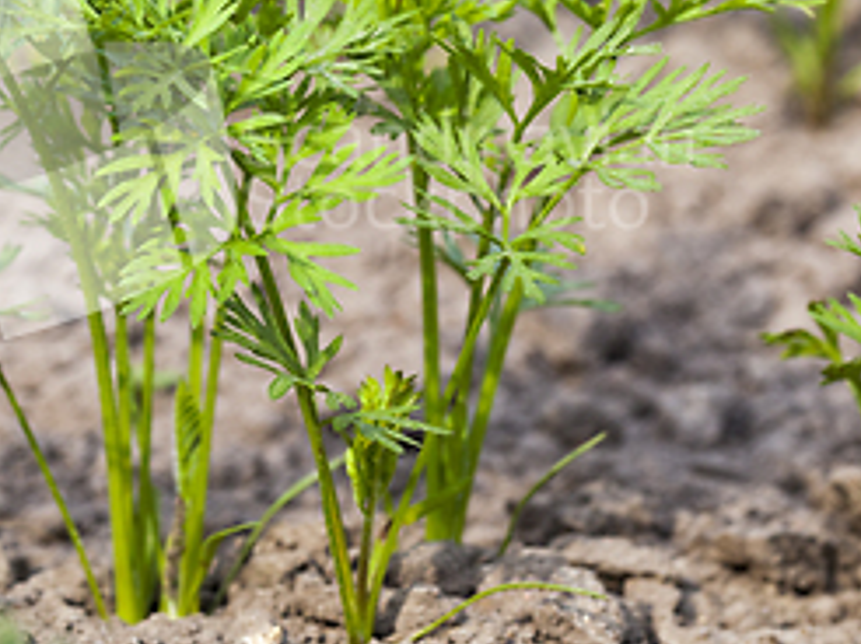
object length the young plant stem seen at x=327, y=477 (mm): 68
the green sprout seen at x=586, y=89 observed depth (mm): 286
